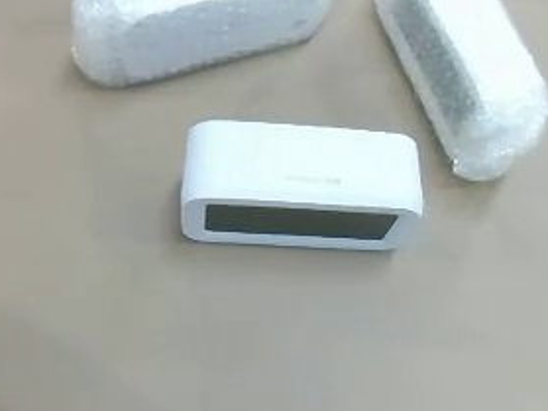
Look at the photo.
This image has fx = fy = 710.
At what distance from the camera does the point at (32, 105) appear, in centimetres?
Answer:
46.1
At what distance from the camera does the point at (262, 374) appear, in centimetres?
Answer:
40.9
At what distance from the camera does the point at (277, 183) appear, in centimetres?
Answer:
37.9
At what distance from the camera does the point at (521, 8) appear, in centimetres?
Answer:
54.8
At what distance from the camera does the point at (187, 341) appear, in centimetres?
Answer:
41.2
